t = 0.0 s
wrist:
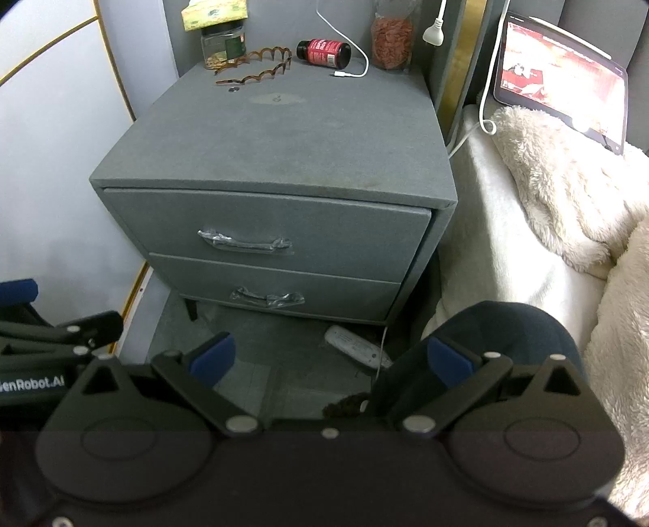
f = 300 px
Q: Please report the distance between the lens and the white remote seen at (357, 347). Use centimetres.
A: 65.3 cm.
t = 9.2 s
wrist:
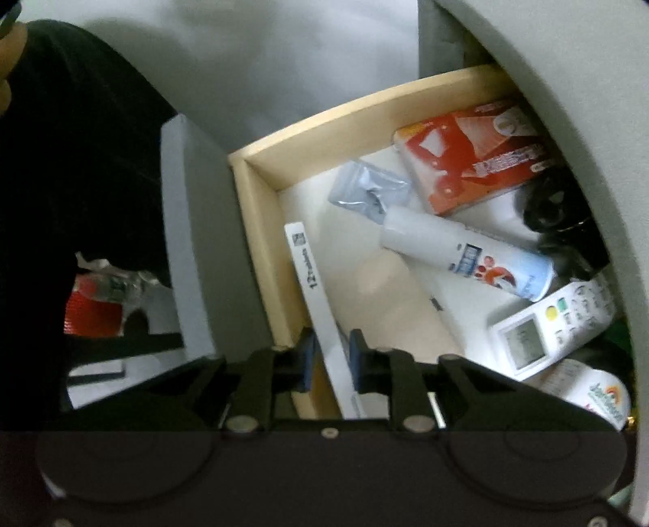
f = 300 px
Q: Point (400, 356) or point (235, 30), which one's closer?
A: Point (400, 356).
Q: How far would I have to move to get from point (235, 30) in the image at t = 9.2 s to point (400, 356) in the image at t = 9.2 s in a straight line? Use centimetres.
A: 33.0 cm.
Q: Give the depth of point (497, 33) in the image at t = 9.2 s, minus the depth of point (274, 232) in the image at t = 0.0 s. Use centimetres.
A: -28.6 cm.
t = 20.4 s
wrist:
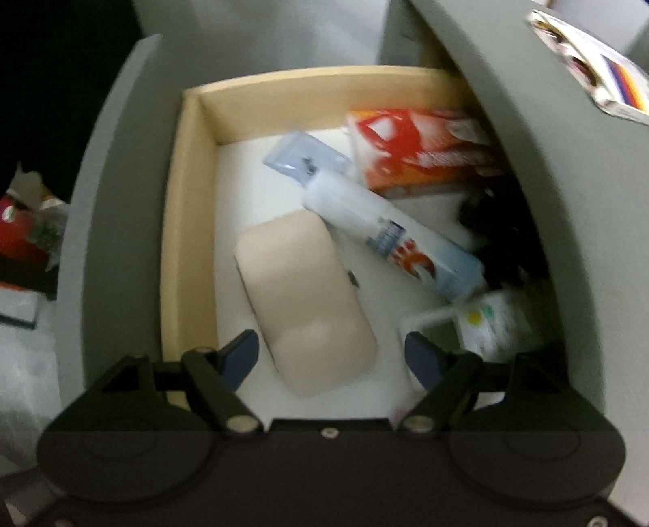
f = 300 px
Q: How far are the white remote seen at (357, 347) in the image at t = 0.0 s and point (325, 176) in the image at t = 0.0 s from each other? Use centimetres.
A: 45.1 cm.
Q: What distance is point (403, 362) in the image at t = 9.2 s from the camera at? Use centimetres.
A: 8.7 cm.
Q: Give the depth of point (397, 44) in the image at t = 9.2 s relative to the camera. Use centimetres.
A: 29.9 cm.
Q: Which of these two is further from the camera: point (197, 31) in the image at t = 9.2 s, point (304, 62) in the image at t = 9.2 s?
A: Point (304, 62) in the image at t = 9.2 s.
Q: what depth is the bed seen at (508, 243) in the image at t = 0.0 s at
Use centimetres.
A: 30.4 cm.
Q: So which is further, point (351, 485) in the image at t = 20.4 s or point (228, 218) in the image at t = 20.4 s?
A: Point (228, 218) in the image at t = 20.4 s.
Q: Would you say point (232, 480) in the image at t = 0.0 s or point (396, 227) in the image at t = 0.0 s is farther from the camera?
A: Point (396, 227) in the image at t = 0.0 s.
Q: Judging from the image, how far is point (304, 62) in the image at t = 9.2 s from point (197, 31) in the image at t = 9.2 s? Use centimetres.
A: 13.9 cm.
